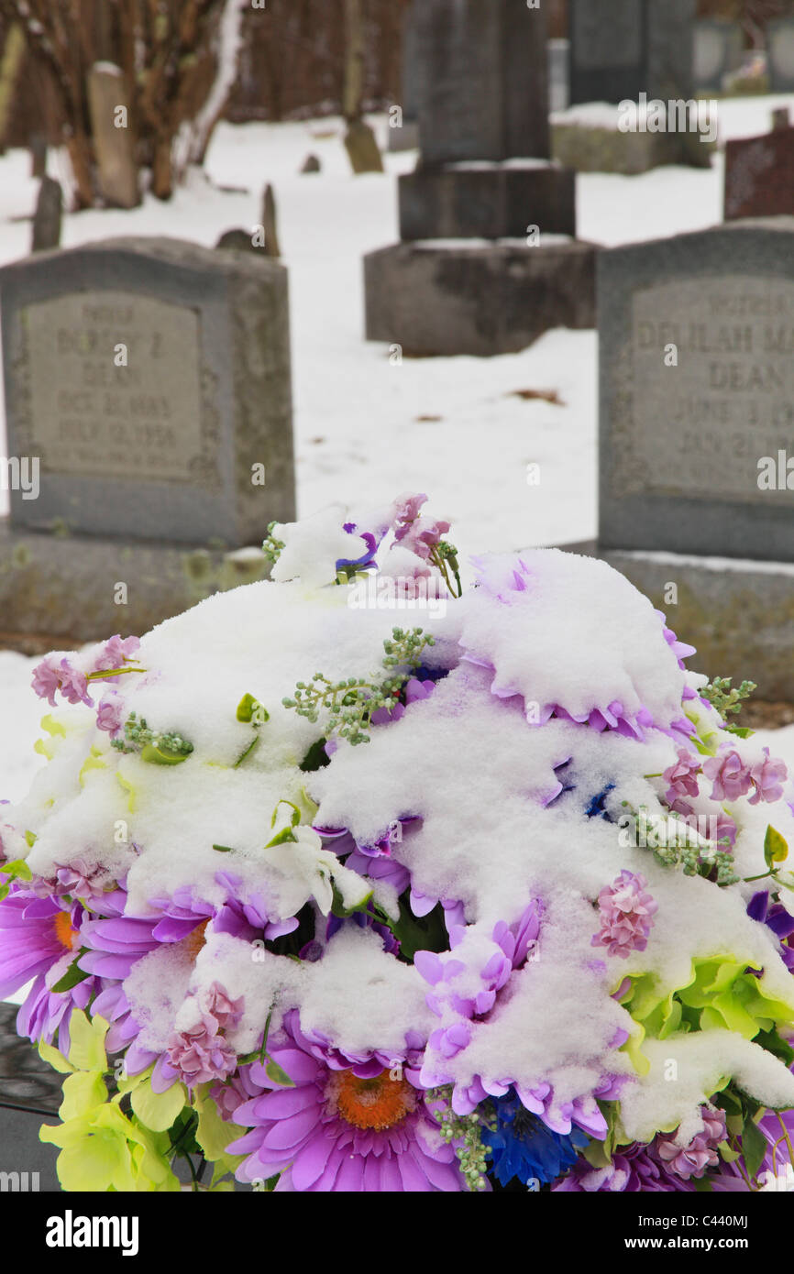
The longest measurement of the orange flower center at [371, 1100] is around 4.3cm.
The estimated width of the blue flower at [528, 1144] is 4.6cm.
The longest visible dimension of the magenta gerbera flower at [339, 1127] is 10.9cm.
